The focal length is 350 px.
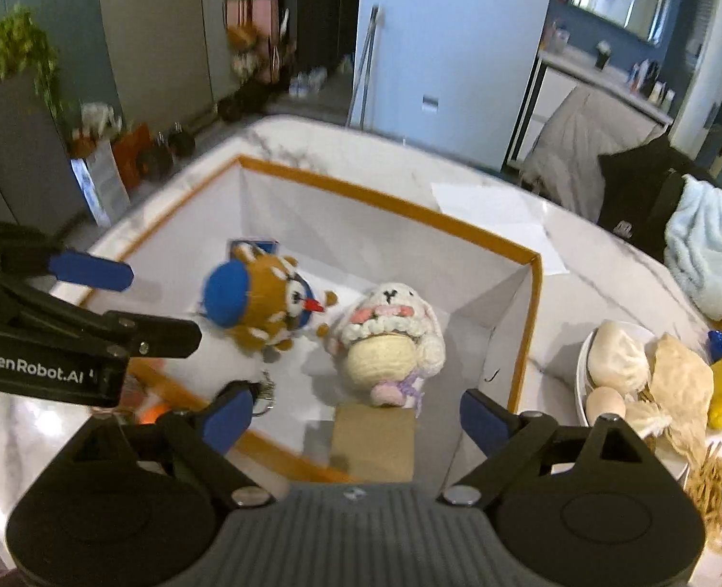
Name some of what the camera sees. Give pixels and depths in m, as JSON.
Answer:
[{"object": "blue cap", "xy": [226, 295], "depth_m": 0.235}]

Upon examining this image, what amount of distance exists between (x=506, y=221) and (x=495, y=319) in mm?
230

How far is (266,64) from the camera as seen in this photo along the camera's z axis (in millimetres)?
2295

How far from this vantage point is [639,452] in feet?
0.20

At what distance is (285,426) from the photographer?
283 millimetres

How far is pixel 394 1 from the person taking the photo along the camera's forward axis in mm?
1376

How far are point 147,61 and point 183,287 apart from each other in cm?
227.6

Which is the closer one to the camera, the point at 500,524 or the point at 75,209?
the point at 500,524

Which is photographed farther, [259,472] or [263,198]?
[263,198]

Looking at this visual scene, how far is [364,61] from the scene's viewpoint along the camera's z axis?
1698 mm

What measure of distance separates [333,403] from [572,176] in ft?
2.68

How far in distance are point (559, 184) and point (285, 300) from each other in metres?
0.82

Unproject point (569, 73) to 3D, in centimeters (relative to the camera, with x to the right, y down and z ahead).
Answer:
(103.5, -111.4, 132.7)

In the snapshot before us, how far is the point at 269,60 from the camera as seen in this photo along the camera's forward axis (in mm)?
2275

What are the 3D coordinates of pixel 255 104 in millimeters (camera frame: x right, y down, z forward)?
(-775, -1411, 2344)

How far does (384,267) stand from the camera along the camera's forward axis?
13.63 inches

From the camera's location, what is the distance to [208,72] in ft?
6.92

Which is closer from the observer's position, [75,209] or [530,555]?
[530,555]
